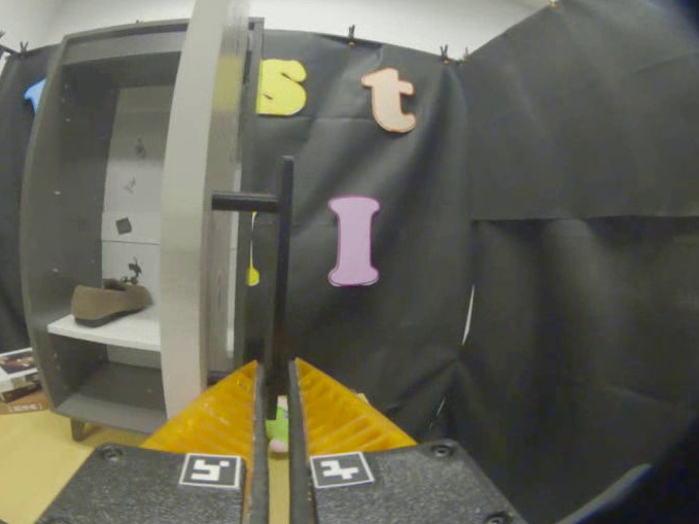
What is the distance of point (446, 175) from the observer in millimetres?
1109

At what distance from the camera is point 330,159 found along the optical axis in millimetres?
981

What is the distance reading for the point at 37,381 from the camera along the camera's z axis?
1.597 ft

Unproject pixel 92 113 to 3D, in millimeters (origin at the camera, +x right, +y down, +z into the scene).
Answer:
(-538, -368, 482)

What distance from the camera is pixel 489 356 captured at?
103.5 cm

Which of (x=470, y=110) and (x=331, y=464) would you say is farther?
(x=470, y=110)

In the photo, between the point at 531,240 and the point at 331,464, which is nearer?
the point at 331,464

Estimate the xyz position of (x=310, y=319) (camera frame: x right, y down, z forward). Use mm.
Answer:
(-118, 210, 1033)

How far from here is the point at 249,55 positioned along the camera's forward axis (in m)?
0.386

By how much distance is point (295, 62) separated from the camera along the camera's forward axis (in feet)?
2.987

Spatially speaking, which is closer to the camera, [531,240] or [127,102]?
[127,102]

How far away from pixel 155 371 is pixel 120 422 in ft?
0.804

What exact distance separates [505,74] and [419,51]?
398mm

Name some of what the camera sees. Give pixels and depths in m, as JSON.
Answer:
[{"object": "white shelf", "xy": [119, 332], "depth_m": 0.466}]

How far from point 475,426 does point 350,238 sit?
0.927 metres

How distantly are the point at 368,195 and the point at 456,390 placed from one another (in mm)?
913

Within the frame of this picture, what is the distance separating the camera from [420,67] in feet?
3.429

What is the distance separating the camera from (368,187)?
1.031 metres
